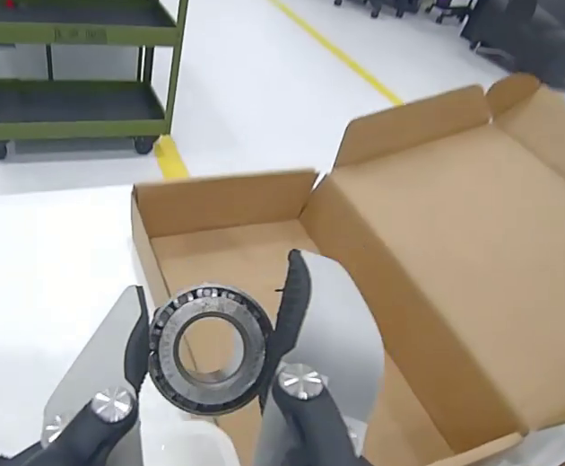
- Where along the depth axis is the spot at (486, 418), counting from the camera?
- Around 0.337 m
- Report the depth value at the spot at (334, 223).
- Around 0.485 m
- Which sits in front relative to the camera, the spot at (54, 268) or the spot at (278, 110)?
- The spot at (54, 268)
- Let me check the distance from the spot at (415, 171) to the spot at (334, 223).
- Around 0.102 m
